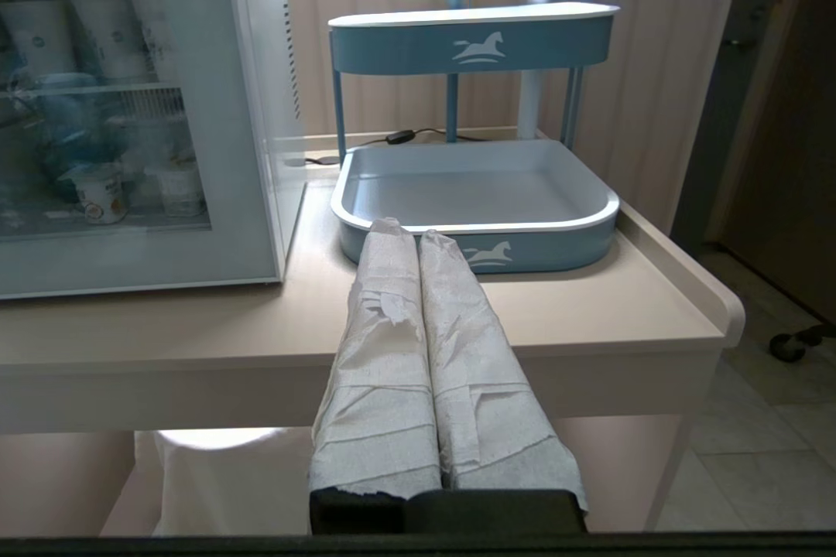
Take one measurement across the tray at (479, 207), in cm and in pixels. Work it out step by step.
Real size ≈ 32.9 cm
Edge pixels: (335, 214), (619, 202)
Apparent size = sqrt((619 - 335)^2 + (214 - 202)^2) = 284 px
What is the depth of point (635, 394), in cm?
50.2
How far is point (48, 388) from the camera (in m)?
0.484
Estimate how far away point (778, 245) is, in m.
2.069
